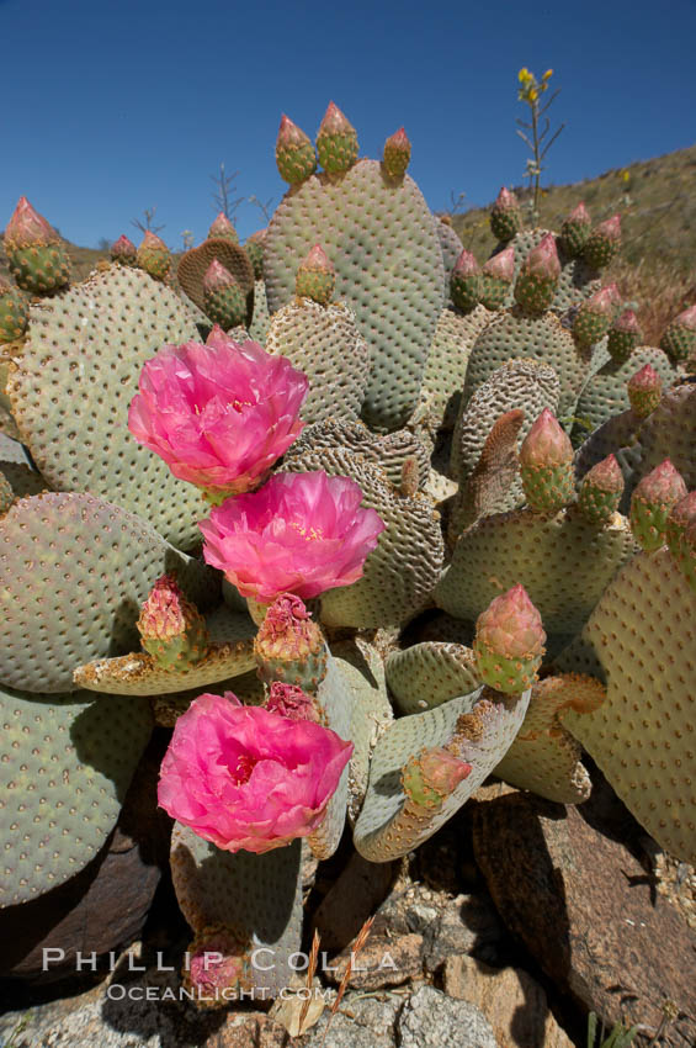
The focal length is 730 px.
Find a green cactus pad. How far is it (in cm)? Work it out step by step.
Location: (368, 271)
Endpoints: (327, 175), (415, 402)
Size in the image = sqrt((415 - 327)**2 + (402 - 175)**2) = 243 px
Actual size ~ 16.9 cm
Distance from the camera = focal length * actual size / size in the image = 730 * 16.9 / 243 = 50.8 cm
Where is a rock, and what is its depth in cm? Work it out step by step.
Location: (442, 1022)
Endpoints: (399, 1015), (493, 1032)
Size in the image = sqrt((493 - 399)**2 + (1032 - 1015)**2) = 96 px
Actual size ~ 4.4 cm
Distance from the camera = focal length * actual size / size in the image = 730 * 4.4 / 96 = 33.5 cm
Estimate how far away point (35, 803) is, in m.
0.322
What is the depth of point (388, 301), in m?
0.507
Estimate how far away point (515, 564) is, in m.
0.392
